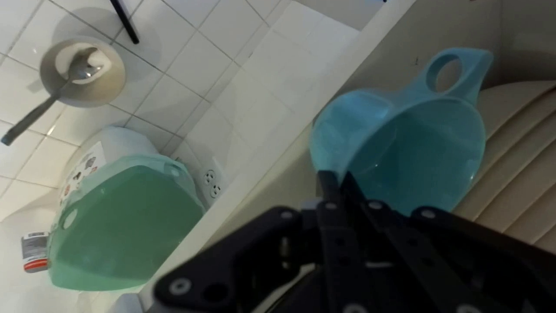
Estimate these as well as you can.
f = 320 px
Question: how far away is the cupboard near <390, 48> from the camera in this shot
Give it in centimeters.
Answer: The range from the camera to the cupboard near <390, 48> is 21.6 cm.

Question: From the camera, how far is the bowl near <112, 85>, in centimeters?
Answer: In this image, the depth of the bowl near <112, 85> is roughly 57.9 cm.

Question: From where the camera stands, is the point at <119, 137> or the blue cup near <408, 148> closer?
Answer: Between the point at <119, 137> and the blue cup near <408, 148>, the one more in the foreground is the blue cup near <408, 148>.

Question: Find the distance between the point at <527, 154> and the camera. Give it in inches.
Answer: The distance between the lens and the point at <527, 154> is 8.4 in.

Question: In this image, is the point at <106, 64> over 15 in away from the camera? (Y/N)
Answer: Y

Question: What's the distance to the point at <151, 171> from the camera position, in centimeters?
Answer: The point at <151, 171> lies at roughly 54.3 cm from the camera.

